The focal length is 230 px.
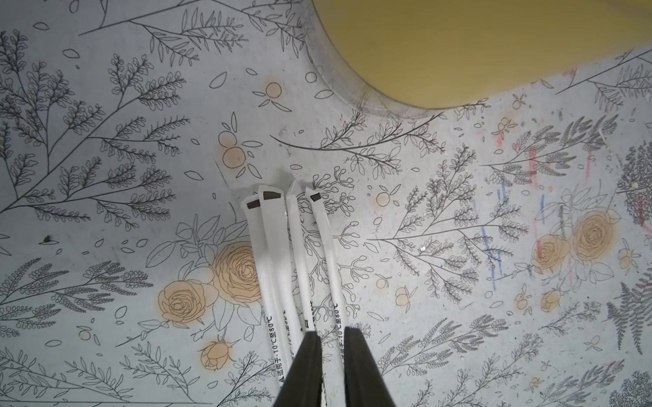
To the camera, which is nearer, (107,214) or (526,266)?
(107,214)

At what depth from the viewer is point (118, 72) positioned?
0.123m

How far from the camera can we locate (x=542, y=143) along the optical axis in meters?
0.163

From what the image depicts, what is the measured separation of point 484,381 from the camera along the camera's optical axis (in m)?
0.187

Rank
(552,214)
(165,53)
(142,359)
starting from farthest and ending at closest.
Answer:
(552,214), (142,359), (165,53)

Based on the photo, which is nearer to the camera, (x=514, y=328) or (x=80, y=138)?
(x=80, y=138)

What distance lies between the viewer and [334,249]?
15.3 centimetres

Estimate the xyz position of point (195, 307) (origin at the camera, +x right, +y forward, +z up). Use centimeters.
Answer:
(-8.0, 14.6, -6.0)

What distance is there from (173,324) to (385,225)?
0.145 meters

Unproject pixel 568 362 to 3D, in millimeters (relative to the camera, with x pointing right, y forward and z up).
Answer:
(208, 197, -128)

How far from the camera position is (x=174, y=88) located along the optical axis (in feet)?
0.419

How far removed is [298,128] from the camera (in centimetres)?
13.9

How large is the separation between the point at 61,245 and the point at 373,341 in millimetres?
196

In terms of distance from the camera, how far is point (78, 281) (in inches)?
5.31

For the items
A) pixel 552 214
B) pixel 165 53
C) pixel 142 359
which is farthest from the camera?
pixel 552 214

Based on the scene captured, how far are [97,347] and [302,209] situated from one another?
0.144 metres

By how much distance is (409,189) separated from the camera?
0.154 metres

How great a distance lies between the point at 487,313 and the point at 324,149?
0.169 metres

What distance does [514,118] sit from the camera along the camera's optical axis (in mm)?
157

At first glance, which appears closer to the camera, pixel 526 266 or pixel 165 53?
pixel 165 53

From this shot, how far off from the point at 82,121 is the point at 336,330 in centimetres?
18.3

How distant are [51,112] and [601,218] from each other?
0.362 m

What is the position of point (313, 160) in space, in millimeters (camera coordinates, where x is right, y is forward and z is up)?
(-7, 143, 24)
